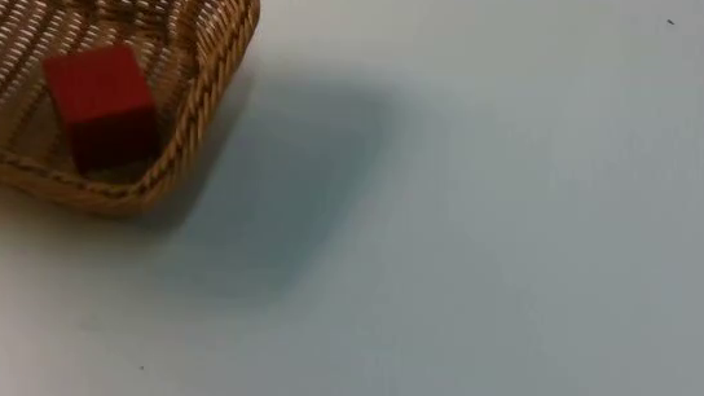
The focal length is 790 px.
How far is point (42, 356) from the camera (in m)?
0.442
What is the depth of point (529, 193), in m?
0.524
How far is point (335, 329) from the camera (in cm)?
45.8
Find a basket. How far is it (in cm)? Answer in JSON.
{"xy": [187, 23], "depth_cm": 51.6}
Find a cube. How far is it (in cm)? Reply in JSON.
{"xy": [104, 101], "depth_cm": 45.5}
